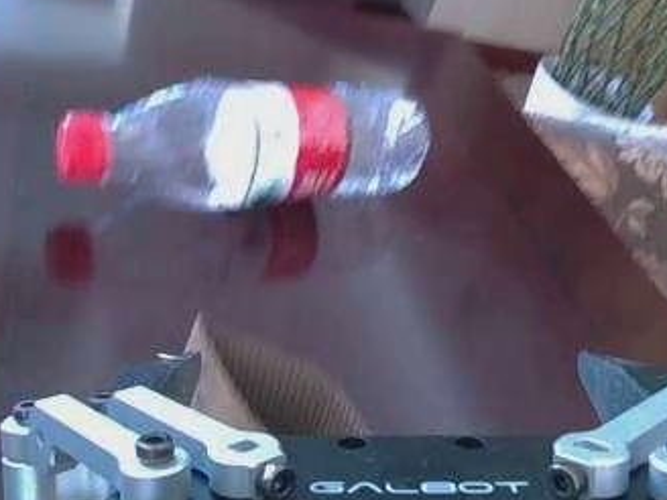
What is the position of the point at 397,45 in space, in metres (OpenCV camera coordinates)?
(0.056, -0.179, 0.684)

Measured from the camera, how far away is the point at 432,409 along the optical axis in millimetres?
369

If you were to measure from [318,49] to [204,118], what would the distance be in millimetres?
261

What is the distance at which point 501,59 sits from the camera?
2.846 meters

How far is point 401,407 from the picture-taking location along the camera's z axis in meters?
0.365

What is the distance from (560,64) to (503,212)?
1729 mm

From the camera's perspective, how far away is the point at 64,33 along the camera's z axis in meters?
0.539

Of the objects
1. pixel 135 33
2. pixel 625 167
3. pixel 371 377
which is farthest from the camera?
pixel 625 167

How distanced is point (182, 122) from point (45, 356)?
127mm

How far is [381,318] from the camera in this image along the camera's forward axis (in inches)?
15.96

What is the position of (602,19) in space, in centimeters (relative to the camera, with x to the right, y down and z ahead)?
(68.6, -58.8, 196.4)

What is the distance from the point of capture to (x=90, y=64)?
51.7cm

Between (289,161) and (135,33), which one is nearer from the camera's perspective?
(289,161)

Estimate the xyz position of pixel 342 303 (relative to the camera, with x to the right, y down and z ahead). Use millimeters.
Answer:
(5, 27, 406)

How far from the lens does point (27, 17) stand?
54.3 centimetres

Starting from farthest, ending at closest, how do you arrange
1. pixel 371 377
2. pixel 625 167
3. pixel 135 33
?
pixel 625 167
pixel 135 33
pixel 371 377

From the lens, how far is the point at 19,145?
1.423 ft

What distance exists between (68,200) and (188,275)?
3.07 inches

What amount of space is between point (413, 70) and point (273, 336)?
0.347 metres

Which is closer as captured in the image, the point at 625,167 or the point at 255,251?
the point at 255,251

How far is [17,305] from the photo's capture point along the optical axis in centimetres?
34.9

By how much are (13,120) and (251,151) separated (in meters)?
0.148

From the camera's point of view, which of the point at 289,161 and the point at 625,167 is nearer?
the point at 289,161
